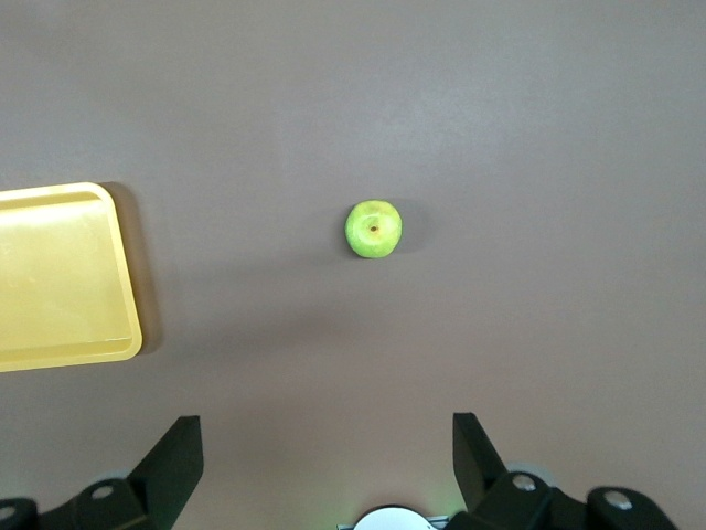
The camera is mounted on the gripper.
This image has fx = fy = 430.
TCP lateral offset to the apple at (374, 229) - 3.9 centimetres to the right
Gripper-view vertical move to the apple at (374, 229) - up
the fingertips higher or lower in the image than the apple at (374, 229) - lower
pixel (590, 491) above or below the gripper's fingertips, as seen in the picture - below
